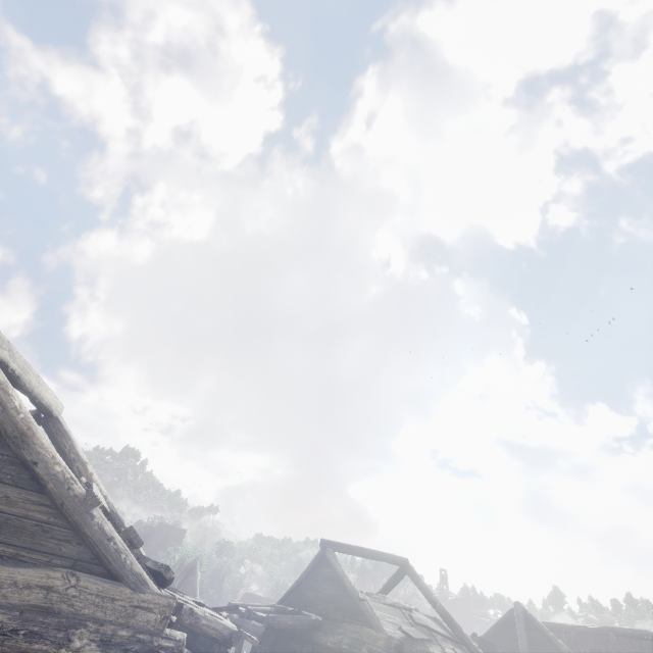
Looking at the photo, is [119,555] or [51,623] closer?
[51,623]

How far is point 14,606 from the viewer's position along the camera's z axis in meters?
3.85

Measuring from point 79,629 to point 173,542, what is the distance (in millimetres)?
52082

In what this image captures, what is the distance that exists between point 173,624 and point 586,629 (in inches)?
1110

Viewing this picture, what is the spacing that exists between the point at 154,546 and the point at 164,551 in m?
1.56

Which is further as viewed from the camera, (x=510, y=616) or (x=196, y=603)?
(x=510, y=616)

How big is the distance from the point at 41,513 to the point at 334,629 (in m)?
13.4

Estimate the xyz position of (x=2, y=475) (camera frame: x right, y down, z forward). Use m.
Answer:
(-4.39, 2.02, 4.42)

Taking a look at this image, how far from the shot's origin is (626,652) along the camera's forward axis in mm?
18656

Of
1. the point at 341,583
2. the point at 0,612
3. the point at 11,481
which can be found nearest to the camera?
the point at 0,612

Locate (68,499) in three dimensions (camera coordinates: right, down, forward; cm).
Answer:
(-359, 241, 455)

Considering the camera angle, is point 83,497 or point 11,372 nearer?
point 83,497

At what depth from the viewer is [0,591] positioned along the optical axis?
12.7 feet

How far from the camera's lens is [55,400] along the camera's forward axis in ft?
26.8

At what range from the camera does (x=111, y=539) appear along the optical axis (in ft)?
15.1

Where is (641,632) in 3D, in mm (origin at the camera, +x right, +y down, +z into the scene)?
(17941, 17417, 18609)

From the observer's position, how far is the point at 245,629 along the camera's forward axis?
13852 millimetres

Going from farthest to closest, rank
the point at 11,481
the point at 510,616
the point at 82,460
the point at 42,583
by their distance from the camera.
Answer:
the point at 510,616, the point at 82,460, the point at 11,481, the point at 42,583

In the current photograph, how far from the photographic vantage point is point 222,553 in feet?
218

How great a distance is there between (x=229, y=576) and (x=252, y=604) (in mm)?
46086

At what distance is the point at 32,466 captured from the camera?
453cm

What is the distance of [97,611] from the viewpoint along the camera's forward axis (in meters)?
4.17

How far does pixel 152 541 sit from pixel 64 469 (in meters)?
51.3
